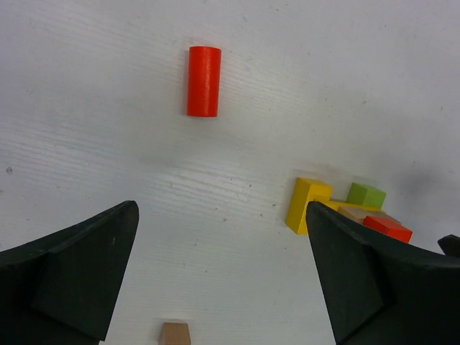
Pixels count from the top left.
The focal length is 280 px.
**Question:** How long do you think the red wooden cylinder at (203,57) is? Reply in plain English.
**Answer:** Around 5.0 cm, longest side.

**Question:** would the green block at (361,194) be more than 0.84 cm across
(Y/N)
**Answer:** Y

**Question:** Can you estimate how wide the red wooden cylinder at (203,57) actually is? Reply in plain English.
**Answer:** 2.3 cm or so.

